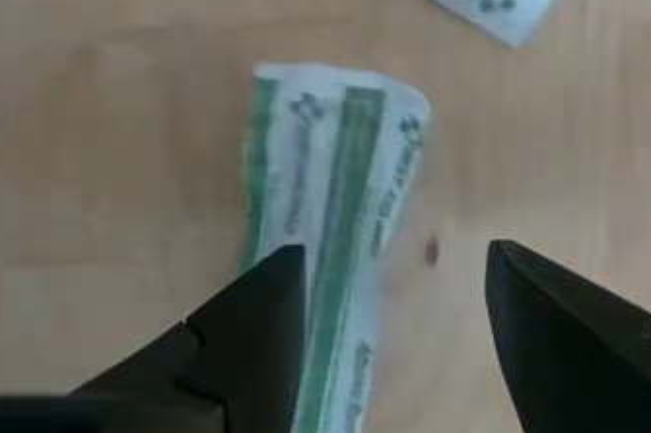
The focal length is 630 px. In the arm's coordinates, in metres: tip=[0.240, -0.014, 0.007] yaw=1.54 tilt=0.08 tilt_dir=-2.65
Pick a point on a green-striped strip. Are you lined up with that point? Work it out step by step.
Green-striped strip: pixel (362, 99)
Where the gripper would land: (389, 241)
Error right in the image ≈ -0.006 m
Error up in the image ≈ 0.028 m
Image right, in the arm's axes = (cos(yaw), sin(yaw)) = (cos(1.54), sin(1.54)) = (0.031, 1.000)
Image up, in the arm's axes = (-sin(yaw), cos(yaw)) = (-1.000, 0.031)
Move = error right × image right + error up × image up = -0.006 × (0.031, 1.000) + 0.028 × (-1.000, 0.031) = (-0.028, -0.005) m
Target = tip + move = (0.240, -0.014) + (-0.028, -0.005) = (0.212, -0.019) m
Length of the move = √((-0.028)² + (-0.005)²) = 0.028 m
Lined up (within 0.02 m)? 0.028 ≥ 0.02, so no
